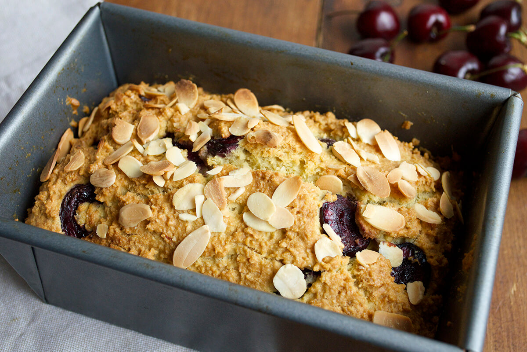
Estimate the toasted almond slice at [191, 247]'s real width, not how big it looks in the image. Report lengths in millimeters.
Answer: 10 mm
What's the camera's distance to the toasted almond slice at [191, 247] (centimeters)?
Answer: 29.4 cm
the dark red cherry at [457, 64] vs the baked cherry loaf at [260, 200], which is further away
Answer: the dark red cherry
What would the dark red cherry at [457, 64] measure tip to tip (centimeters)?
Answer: 2.7 cm
